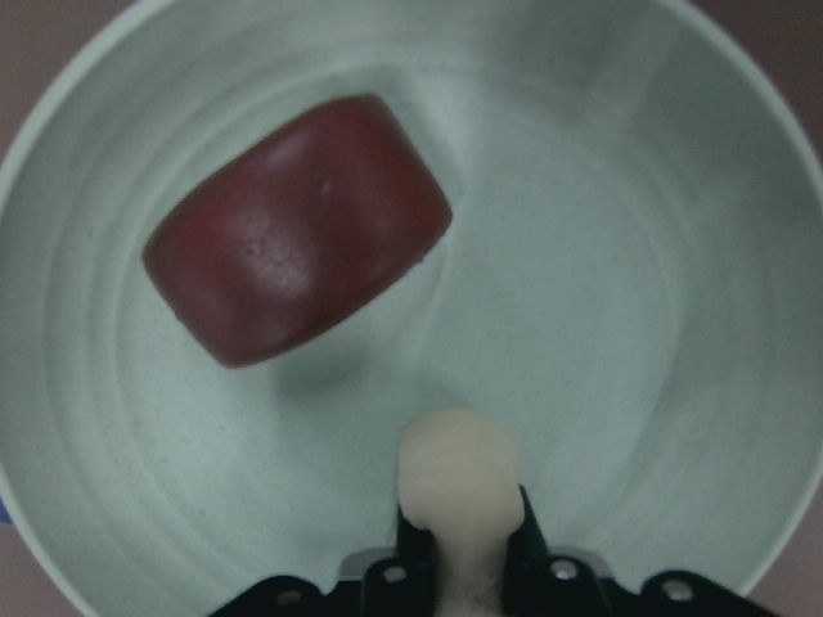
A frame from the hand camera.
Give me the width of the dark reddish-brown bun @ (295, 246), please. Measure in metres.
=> 0.036m
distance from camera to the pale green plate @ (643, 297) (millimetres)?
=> 153mm
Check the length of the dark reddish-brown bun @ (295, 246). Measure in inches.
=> 2.3in
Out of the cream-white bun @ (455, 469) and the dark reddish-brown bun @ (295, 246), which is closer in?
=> the dark reddish-brown bun
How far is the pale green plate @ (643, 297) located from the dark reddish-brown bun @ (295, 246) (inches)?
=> 3.6in
